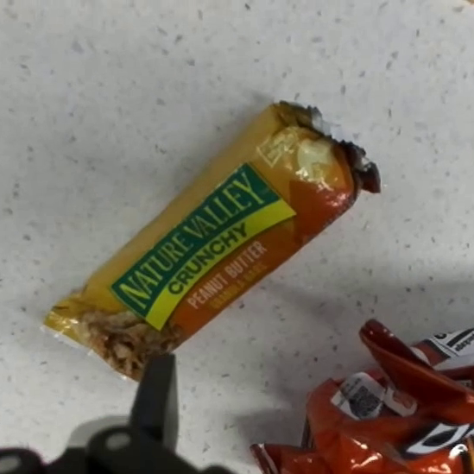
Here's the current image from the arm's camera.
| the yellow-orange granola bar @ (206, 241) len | 12 centimeters |
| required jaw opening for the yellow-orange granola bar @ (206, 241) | 4 centimeters |
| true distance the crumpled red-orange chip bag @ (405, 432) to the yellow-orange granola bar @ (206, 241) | 10 centimeters |
